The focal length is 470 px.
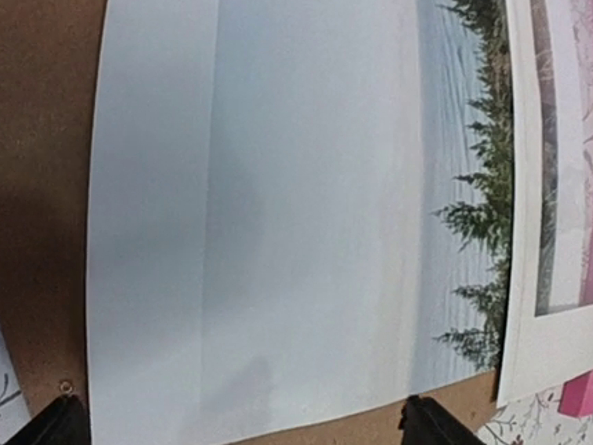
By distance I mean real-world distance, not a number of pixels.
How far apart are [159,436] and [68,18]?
137mm

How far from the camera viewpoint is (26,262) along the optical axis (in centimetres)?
11.8

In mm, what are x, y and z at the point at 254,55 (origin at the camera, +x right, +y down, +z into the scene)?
(-14, -57, 155)

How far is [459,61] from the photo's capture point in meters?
0.21

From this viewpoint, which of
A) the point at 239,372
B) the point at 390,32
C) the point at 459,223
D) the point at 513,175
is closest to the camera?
the point at 239,372

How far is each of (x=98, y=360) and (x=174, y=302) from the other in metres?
0.03

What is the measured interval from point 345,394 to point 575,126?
232 millimetres

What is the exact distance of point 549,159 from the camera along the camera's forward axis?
0.26 m

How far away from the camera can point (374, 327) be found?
0.615 feet

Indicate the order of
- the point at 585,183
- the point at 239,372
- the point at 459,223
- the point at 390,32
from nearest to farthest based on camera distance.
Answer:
the point at 239,372 < the point at 390,32 < the point at 459,223 < the point at 585,183

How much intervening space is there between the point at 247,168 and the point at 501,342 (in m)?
0.18

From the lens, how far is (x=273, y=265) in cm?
16.1

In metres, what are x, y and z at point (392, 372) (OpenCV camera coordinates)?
(0.042, 0.065, 0.195)

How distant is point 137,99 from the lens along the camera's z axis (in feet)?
0.44

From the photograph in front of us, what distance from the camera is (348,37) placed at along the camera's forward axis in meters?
0.18

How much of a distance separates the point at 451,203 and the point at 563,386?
8.47 inches

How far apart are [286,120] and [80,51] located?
0.07m

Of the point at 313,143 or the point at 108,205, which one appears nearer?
the point at 108,205

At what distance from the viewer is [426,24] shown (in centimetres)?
20.0

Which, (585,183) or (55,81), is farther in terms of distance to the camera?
(585,183)

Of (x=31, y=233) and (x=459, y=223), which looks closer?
(x=31, y=233)

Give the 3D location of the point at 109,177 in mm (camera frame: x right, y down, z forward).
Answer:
(-55, -13, 130)

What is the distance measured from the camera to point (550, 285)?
0.847 ft
